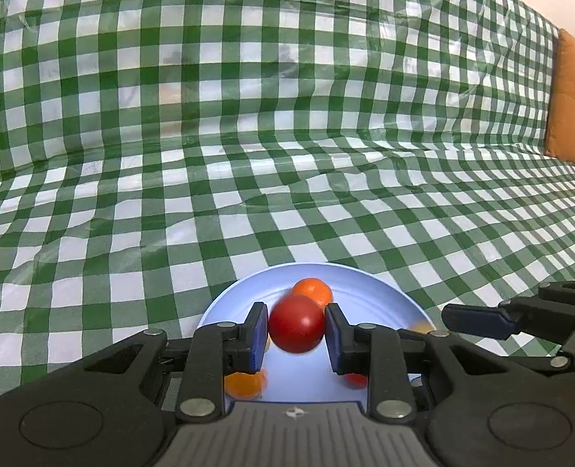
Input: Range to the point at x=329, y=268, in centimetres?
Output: 30.1 centimetres
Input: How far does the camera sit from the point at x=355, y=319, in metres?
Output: 0.284 metres
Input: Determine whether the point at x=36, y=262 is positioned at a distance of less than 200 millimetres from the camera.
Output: Nope
